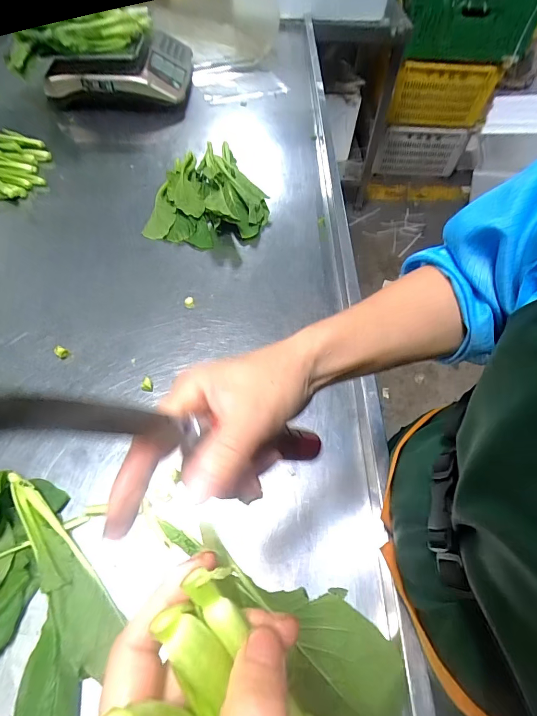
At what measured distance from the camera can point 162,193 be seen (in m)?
0.777

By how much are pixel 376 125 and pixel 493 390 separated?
2.315m

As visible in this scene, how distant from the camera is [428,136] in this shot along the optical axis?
232.0 centimetres

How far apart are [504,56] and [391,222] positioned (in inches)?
39.38

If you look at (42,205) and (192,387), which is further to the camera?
(42,205)

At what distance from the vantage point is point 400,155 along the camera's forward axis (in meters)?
2.318

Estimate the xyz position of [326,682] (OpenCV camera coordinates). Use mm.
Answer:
(54, 299, 346)

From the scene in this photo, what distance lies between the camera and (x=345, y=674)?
1.145 ft

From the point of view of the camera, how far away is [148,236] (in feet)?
2.444

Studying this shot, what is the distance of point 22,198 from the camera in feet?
2.628

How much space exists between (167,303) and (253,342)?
171mm

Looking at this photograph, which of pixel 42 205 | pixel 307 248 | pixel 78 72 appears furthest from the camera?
pixel 78 72

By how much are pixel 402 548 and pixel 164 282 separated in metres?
0.538

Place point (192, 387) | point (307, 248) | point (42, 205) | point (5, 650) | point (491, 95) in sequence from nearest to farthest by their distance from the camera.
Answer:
1. point (192, 387)
2. point (5, 650)
3. point (307, 248)
4. point (42, 205)
5. point (491, 95)

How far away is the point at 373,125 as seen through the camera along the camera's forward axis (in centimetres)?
201.9

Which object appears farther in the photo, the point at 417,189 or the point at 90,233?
the point at 417,189

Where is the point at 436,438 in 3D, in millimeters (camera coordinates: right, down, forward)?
(165, 78, 368)

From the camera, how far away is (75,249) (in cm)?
73.9

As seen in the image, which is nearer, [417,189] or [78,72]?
[78,72]

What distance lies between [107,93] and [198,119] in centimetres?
24.4

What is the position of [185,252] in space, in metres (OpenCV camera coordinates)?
(-0.160, -0.202, 0.719)

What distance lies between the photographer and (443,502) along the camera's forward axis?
307 millimetres

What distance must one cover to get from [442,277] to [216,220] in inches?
20.92
